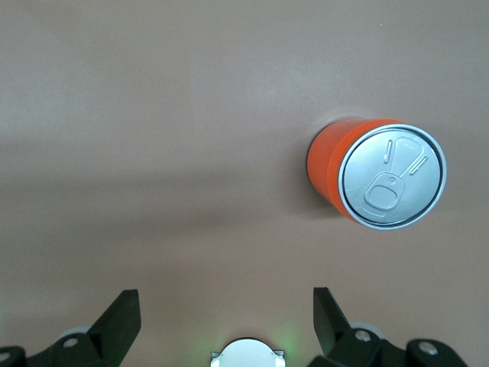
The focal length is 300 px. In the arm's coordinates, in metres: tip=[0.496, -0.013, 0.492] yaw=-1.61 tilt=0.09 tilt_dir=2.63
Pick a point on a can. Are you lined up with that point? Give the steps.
Can: at (379, 170)
Going straight down, the gripper lands at: (248, 167)
Offset right in the picture ≈ 0.205 m
Offset up in the picture ≈ 0.022 m
Picture right, in the arm's axes = (cos(yaw), sin(yaw)) = (cos(-1.61), sin(-1.61)) = (-0.039, -0.999)
Picture up, in the arm's axes = (-sin(yaw), cos(yaw)) = (0.999, -0.039)
Move = offset right × picture right + offset up × picture up = 0.205 × (-0.039, -0.999) + 0.022 × (0.999, -0.039) = (0.014, -0.206) m
Goal = tip + move = (0.496, -0.013) + (0.014, -0.206) = (0.510, -0.219) m
Distance to move = √(0.014² + (-0.206)²) = 0.206 m
Lined up (within 0.02 m)? 0.206 ≥ 0.02, so no
